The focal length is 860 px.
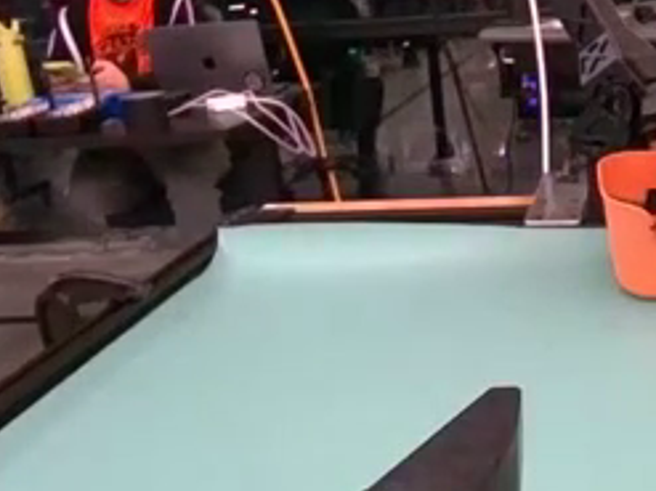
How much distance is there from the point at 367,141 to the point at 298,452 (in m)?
3.359

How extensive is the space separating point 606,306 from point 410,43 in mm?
3173

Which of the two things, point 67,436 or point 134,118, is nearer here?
point 67,436

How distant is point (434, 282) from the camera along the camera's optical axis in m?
0.691

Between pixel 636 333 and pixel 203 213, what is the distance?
2.232 m

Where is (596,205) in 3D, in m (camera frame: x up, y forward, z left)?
(0.038, 0.775, -0.249)

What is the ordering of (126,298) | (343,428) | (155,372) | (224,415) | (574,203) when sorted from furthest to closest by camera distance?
(574,203) > (126,298) > (155,372) > (224,415) > (343,428)

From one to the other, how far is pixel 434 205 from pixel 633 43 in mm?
305

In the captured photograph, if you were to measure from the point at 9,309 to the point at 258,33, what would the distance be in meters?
1.511

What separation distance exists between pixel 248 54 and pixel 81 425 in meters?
2.024

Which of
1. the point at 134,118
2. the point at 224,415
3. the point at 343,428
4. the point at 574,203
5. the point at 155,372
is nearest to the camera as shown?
the point at 343,428

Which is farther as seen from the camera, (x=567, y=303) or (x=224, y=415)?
(x=567, y=303)

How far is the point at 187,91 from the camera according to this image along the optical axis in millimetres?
2505

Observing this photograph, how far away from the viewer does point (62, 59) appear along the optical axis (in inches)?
108.39

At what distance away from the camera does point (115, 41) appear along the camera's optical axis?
2571mm

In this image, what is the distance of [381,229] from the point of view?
2.593 feet

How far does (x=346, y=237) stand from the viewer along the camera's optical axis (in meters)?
0.790

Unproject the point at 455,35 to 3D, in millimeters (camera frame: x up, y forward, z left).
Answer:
(874, 3588, -537)

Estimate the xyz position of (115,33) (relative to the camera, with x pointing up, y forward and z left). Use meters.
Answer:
(0.577, 2.567, 0.550)

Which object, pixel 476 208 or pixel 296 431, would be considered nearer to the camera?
pixel 296 431

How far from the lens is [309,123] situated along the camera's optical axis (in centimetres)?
250.2

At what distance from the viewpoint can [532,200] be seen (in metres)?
0.820

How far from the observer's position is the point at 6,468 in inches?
20.27
